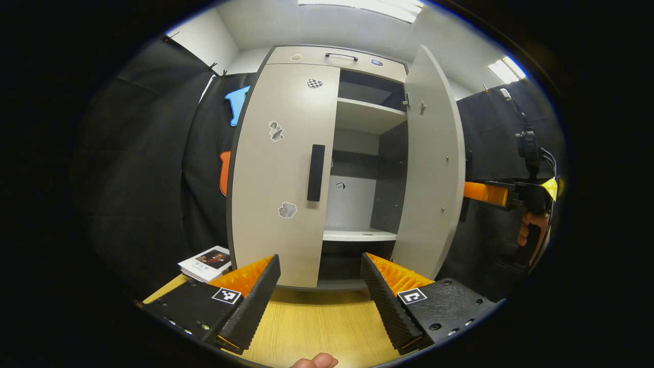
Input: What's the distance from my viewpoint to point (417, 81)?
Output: It's 0.332 meters away.
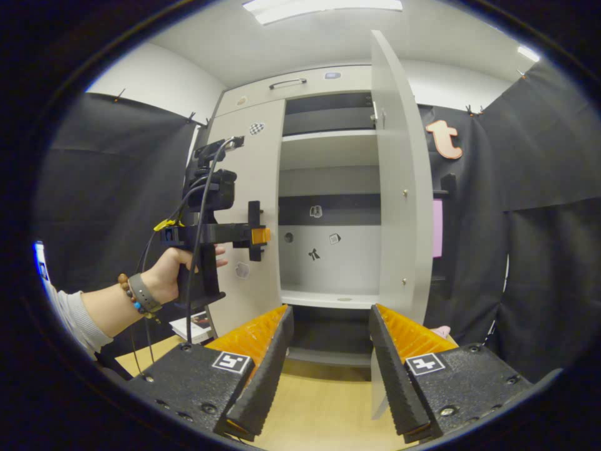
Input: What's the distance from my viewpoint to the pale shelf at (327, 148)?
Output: It's 0.496 meters away.
